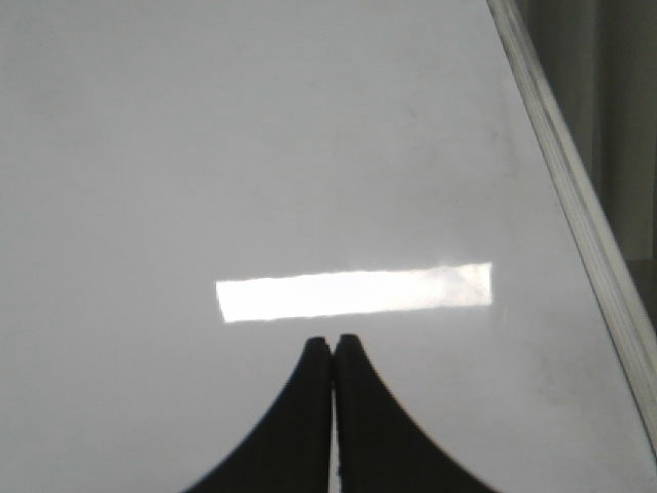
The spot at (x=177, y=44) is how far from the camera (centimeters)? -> ~41.1 cm
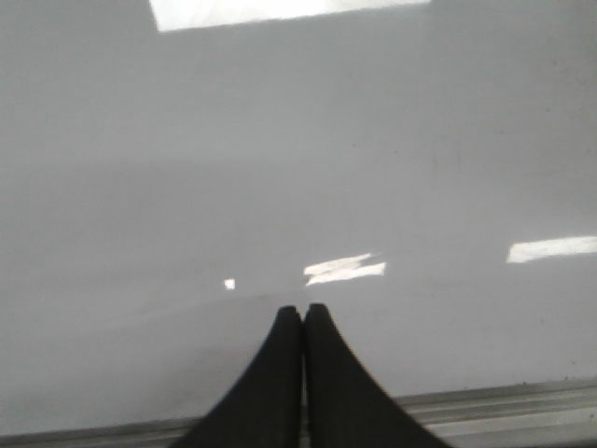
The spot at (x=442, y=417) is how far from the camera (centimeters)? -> ~15.0 cm
